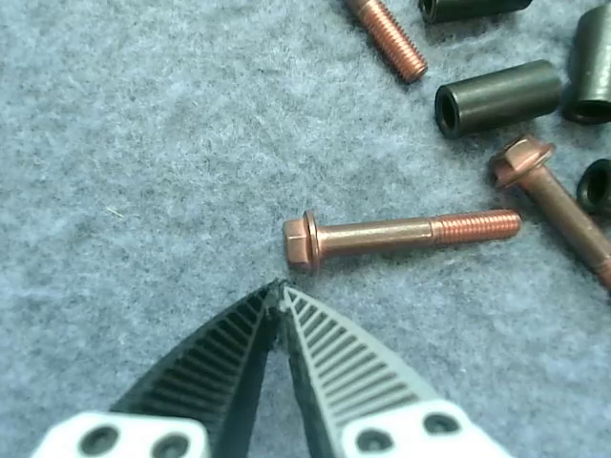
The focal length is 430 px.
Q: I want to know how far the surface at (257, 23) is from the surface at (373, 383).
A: 12 cm
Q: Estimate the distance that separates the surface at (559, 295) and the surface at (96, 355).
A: 15 cm
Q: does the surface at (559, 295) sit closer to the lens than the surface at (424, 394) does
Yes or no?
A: no
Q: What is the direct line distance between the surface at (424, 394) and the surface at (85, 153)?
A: 13 cm
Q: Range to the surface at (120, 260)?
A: 14 cm
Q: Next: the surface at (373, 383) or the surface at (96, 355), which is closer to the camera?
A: the surface at (373, 383)
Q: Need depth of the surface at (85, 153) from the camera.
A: 15 cm
